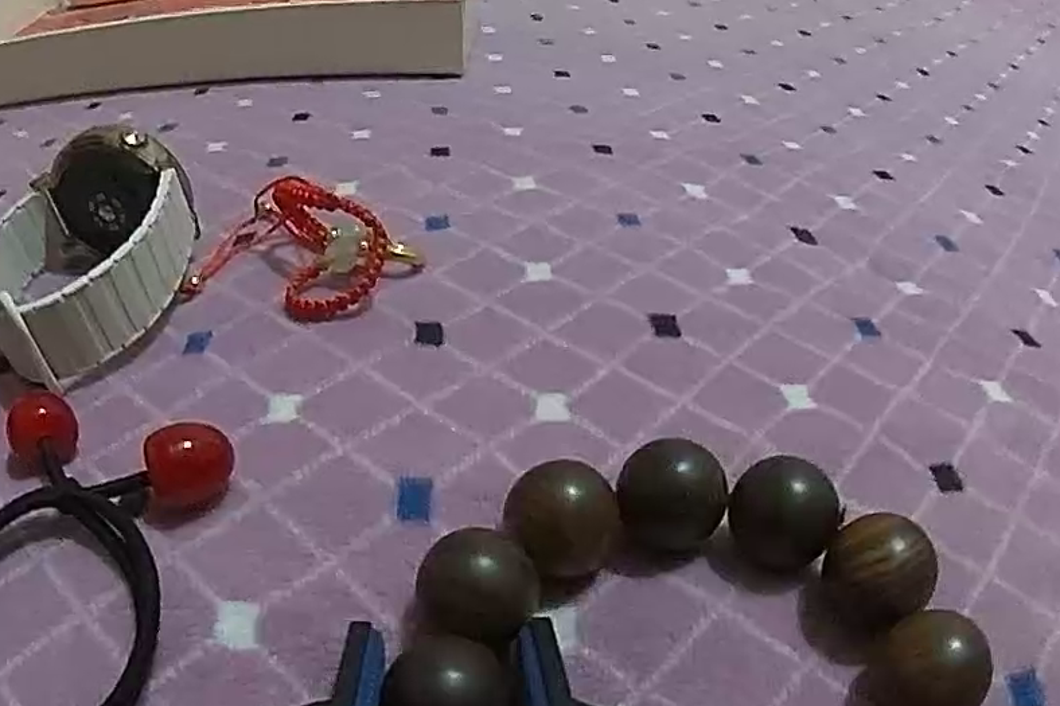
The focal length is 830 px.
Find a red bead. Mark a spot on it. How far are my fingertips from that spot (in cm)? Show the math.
Where the fingertips would meet: at (445, 673), depth ≈ 12.9 cm
Red bead: at (188, 459), depth ≈ 14.1 cm
Forward = object depth - fingertip depth = 14.1 - 12.9 = 1.2 cm
Right of the fingertips ≈ -4.5 cm
Down from the fingertips ≈ -3.4 cm
Total distance = √(forward² + right² + down²) = √(1.2² + (-4.5)² + (-3.4)²) = 5.8 cm
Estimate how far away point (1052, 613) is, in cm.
12.1
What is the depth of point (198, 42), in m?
0.331
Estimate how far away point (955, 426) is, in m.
0.157
